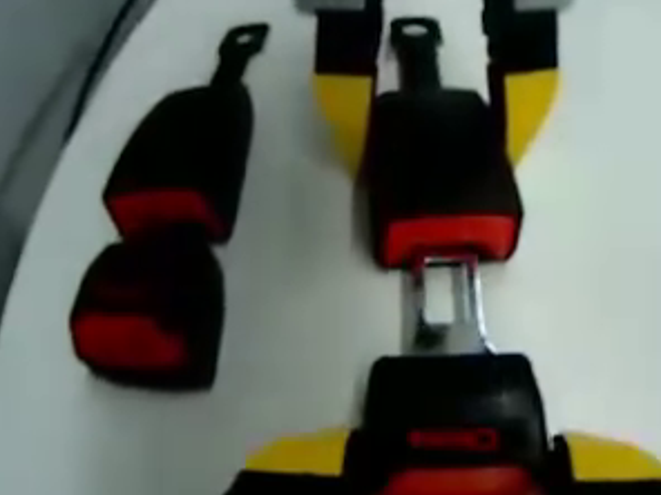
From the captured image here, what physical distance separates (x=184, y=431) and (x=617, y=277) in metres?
0.163

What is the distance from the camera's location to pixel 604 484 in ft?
0.239

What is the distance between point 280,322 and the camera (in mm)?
162

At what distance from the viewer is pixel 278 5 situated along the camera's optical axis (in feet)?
0.916

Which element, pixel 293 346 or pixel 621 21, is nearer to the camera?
pixel 293 346

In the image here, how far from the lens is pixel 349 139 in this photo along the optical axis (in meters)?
0.172

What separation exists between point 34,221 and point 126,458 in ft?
0.433

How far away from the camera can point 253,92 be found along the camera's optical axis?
231 millimetres

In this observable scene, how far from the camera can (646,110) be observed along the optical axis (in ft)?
0.635

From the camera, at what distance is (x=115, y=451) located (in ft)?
0.472

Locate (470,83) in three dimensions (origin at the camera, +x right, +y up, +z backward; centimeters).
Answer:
(6.6, 8.1, -21.5)

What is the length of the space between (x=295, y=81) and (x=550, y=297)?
0.527 ft

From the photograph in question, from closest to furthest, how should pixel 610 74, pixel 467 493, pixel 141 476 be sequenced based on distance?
pixel 467 493
pixel 141 476
pixel 610 74

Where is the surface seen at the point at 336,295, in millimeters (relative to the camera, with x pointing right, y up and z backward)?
(2, -17, -164)

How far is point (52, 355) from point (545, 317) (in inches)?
7.51

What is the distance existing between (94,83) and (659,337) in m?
0.325

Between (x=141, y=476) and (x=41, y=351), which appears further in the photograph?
(x=41, y=351)

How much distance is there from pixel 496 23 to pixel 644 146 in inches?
4.12

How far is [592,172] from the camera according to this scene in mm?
177

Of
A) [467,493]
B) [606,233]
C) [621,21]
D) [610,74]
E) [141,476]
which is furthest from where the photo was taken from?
[621,21]

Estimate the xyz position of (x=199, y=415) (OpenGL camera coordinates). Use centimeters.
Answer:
(-4.6, -5.5, -14.8)

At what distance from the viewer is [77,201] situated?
20.9 centimetres
